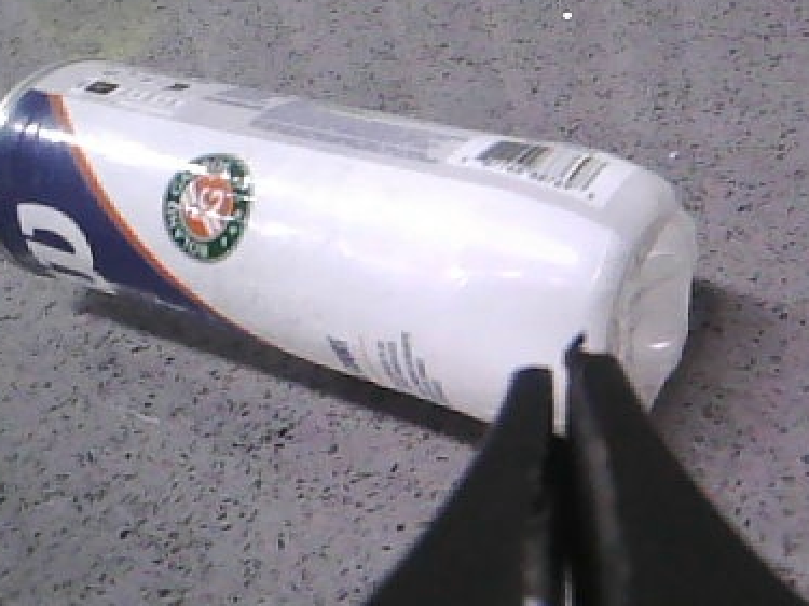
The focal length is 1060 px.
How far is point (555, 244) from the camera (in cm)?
23.5
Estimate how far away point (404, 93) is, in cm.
42.5
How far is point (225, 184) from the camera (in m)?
0.281
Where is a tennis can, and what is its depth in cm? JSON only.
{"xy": [428, 259], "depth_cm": 24.9}
